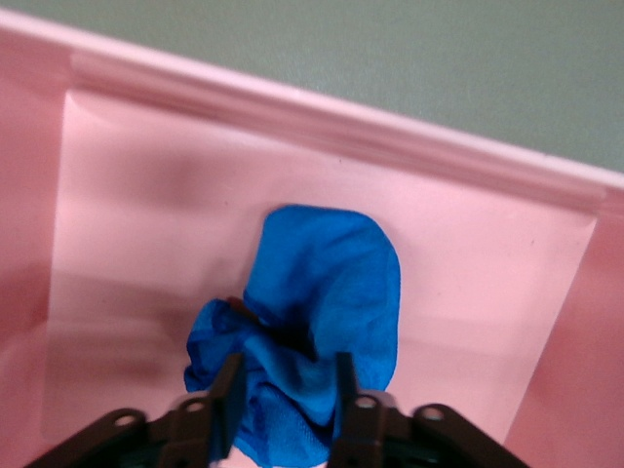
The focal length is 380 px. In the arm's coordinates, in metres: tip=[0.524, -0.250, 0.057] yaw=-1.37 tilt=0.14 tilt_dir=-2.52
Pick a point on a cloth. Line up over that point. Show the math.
Cloth: pixel (322, 294)
Where the gripper would land: (288, 332)
Offset right in the image ≈ 0.018 m
Offset up in the image ≈ 0.019 m
Image right, in the arm's axes = (cos(yaw), sin(yaw)) = (cos(-1.37), sin(-1.37)) = (0.199, -0.980)
Image up, in the arm's axes = (-sin(yaw), cos(yaw)) = (0.980, 0.199)
Move = offset right × image right + offset up × image up = 0.018 × (0.199, -0.980) + 0.019 × (0.980, 0.199) = (0.022, -0.014) m
Target = tip + move = (0.524, -0.250) + (0.022, -0.014) = (0.546, -0.264) m
Length of the move = √(0.022² + (-0.014)²) = 0.026 m
Lined up to begin with (within 0.02 m)? 0.026 ≥ 0.02, so no
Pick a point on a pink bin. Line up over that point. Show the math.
Pink bin: pixel (148, 161)
Where the gripper would land: (288, 332)
Offset right in the image ≈ -0.070 m
Offset up in the image ≈ 0.089 m
Image right, in the arm's axes = (cos(yaw), sin(yaw)) = (cos(-1.37), sin(-1.37)) = (0.199, -0.980)
Image up, in the arm's axes = (-sin(yaw), cos(yaw)) = (0.980, 0.199)
Move = offset right × image right + offset up × image up = -0.070 × (0.199, -0.980) + 0.089 × (0.980, 0.199) = (0.073, 0.086) m
Target = tip + move = (0.524, -0.250) + (0.073, 0.086) = (0.597, -0.164) m
Length of the move = √(0.073² + 0.086²) = 0.113 m
Lined up to begin with (within 0.02 m)? 0.113 ≥ 0.02, so no
